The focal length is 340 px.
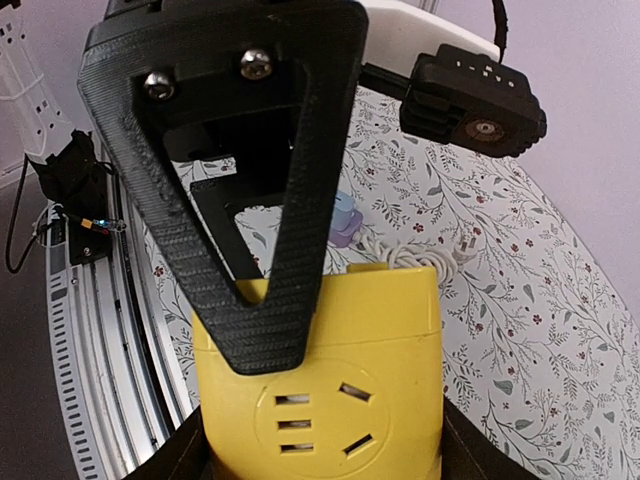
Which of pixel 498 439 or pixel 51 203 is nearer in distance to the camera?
pixel 498 439

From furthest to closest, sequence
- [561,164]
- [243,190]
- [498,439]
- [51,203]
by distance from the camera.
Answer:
[561,164] > [51,203] > [243,190] > [498,439]

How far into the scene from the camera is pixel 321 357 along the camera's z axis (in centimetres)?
7.1

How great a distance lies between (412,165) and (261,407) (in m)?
0.564

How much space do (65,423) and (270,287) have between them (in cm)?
42.8

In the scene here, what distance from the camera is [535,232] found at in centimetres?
52.9

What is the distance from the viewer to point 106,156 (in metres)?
0.526

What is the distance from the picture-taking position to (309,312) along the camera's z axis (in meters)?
0.067

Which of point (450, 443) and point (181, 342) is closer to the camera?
point (450, 443)

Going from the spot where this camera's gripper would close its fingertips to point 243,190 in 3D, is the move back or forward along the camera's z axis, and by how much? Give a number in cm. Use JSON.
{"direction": "forward", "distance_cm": 4.8}

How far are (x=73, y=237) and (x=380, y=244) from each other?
0.445 metres

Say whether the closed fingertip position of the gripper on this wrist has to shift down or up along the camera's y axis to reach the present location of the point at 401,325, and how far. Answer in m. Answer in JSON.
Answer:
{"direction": "up", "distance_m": 0.033}

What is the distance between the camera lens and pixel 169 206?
0.208ft

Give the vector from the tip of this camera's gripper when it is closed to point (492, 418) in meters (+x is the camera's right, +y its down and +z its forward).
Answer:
(0.214, 0.175, 0.259)

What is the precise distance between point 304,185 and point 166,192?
28 mm

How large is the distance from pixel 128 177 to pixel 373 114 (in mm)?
652

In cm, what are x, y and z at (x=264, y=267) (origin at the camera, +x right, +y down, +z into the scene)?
(-7.5, 3.8, 44.0)

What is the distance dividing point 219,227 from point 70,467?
391 millimetres

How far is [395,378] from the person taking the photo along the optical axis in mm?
71

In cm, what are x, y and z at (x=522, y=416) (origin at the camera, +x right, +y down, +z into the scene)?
(26.5, 23.5, 35.4)

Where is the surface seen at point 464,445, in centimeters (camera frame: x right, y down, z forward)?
(3.5, 5.1, 6.8)

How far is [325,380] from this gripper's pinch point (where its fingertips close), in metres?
0.032

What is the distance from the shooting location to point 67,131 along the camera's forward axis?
33.1cm

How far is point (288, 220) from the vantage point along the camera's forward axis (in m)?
0.066

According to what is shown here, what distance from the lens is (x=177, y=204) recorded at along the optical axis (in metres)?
0.063

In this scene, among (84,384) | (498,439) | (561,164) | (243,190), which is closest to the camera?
(498,439)
